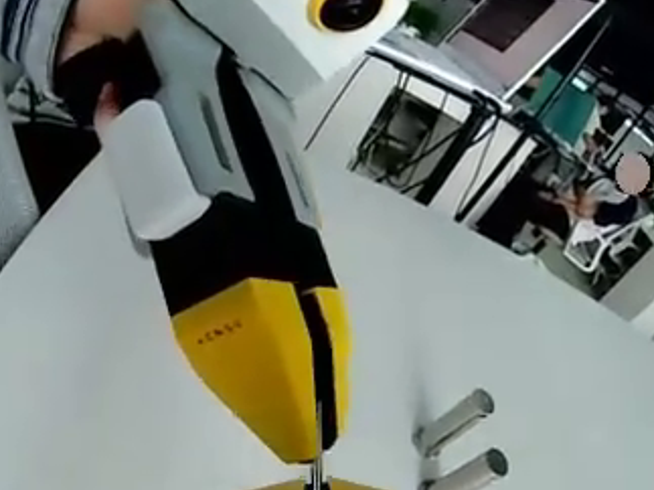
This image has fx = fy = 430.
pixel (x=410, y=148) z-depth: 272.4 cm
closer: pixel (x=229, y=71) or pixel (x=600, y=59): pixel (x=229, y=71)
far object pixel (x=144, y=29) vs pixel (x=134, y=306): pixel (x=134, y=306)
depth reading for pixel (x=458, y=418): 25.9 cm
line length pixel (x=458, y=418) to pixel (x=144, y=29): 27.3 cm
